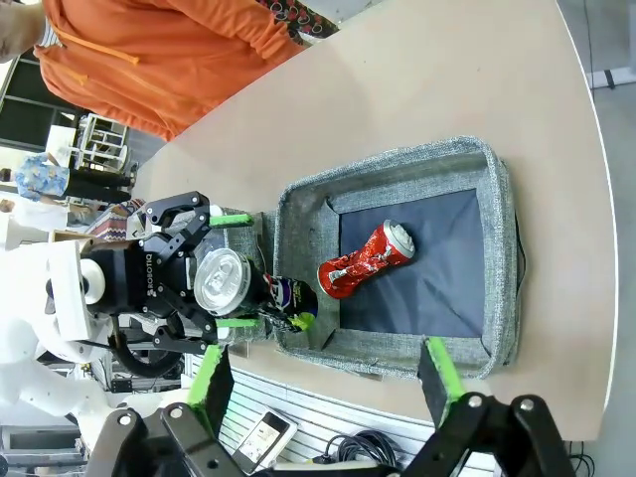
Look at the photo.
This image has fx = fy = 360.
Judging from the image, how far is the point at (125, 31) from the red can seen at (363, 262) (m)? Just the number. 0.685
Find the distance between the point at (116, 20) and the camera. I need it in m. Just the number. 0.559
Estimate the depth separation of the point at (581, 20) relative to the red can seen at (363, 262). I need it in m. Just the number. 0.490
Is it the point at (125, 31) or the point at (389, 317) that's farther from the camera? point at (125, 31)
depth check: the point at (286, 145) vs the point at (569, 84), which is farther point at (286, 145)
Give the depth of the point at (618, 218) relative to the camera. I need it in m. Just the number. 0.815
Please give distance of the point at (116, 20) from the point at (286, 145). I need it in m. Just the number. 0.473
